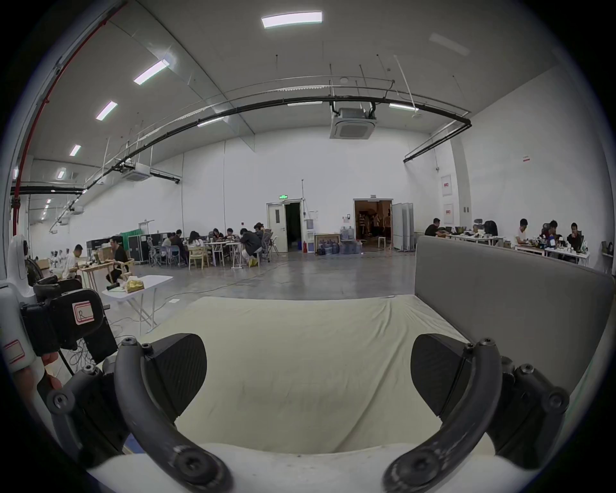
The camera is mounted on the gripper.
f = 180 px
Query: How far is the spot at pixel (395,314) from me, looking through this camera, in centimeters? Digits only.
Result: 109.7
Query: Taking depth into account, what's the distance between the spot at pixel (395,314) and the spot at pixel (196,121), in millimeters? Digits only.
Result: 4925
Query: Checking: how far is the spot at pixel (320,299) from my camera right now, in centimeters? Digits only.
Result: 268.0
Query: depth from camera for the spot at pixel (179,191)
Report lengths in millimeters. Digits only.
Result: 7104
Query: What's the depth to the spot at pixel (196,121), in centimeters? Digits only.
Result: 298.4
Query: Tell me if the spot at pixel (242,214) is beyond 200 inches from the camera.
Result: yes
